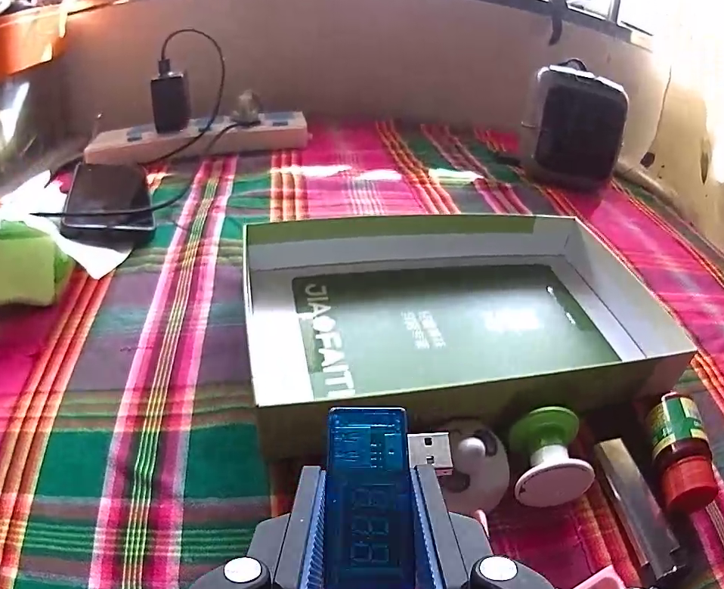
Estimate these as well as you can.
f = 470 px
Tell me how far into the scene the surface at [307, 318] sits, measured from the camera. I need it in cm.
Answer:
26 centimeters
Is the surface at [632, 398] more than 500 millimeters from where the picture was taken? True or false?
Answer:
False
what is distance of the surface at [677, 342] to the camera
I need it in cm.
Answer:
23 centimeters
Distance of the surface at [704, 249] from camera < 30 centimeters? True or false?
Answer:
False
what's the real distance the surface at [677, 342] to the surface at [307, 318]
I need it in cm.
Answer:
22 centimeters
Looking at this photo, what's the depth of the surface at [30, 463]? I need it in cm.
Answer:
17 centimeters
